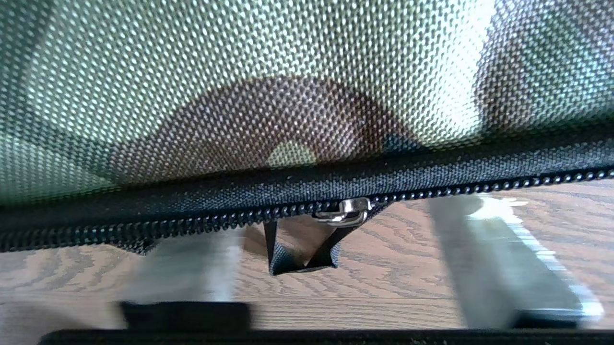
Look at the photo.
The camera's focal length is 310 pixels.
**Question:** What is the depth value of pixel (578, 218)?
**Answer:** 22.9 centimeters

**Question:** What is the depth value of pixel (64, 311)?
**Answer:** 37.2 centimeters

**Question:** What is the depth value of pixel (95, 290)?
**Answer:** 34.7 centimeters

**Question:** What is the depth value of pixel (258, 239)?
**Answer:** 28.2 centimeters

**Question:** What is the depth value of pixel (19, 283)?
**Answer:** 36.1 centimeters

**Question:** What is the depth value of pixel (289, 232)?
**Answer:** 26.7 centimeters

